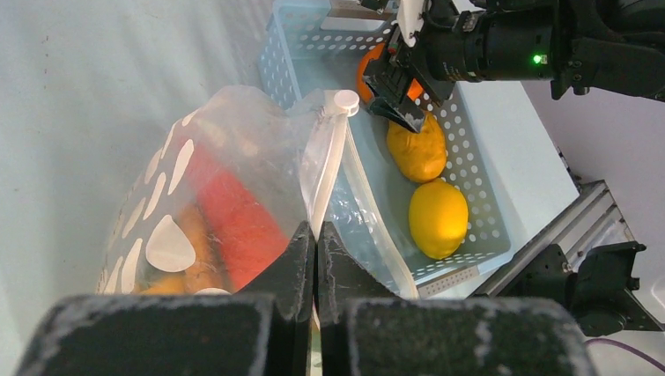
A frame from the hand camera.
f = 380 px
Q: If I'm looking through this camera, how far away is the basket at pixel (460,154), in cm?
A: Estimated at 44.0 cm.
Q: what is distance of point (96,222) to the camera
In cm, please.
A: Around 29.9 cm.
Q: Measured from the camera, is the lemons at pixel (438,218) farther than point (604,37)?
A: yes
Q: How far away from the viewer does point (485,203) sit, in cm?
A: Somewhere near 42.4 cm.
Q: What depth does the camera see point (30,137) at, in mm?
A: About 292 mm.
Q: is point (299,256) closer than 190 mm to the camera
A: yes
